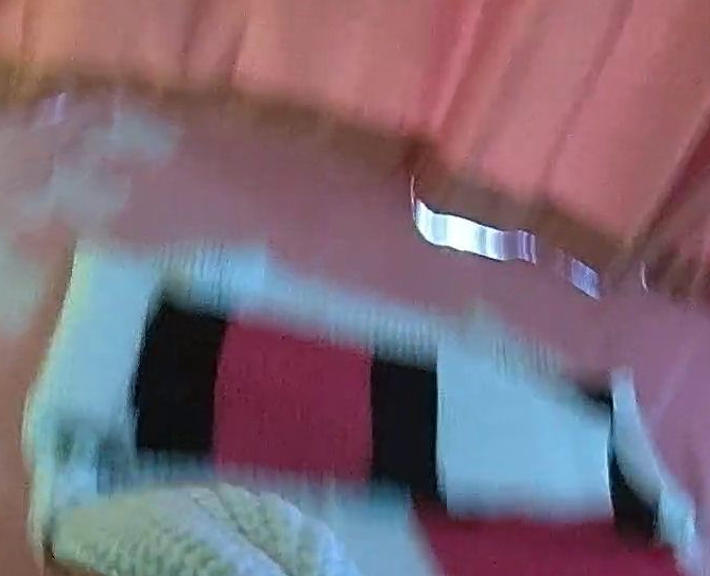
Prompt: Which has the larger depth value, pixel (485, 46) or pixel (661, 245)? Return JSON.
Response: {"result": "pixel (661, 245)"}

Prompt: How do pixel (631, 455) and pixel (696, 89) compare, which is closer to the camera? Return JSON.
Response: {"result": "pixel (631, 455)"}

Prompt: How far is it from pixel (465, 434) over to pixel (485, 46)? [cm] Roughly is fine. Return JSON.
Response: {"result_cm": 43}

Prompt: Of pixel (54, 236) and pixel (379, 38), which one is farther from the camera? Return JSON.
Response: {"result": "pixel (379, 38)"}

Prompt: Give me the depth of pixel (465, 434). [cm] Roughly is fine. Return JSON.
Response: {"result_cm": 43}

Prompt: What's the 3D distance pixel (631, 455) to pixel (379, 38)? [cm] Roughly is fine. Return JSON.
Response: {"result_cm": 47}

